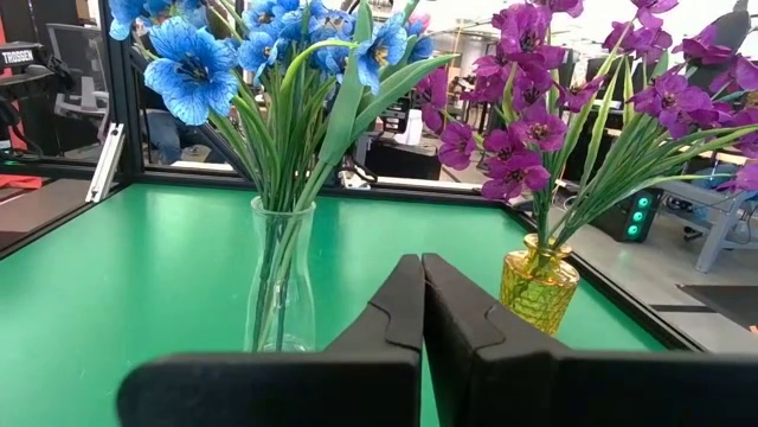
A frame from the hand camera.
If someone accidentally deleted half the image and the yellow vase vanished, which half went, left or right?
Right
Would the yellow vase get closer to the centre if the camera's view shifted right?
Yes
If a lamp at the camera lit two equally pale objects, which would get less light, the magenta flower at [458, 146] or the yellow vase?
The yellow vase
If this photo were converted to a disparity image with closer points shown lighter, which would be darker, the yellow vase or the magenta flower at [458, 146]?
The yellow vase
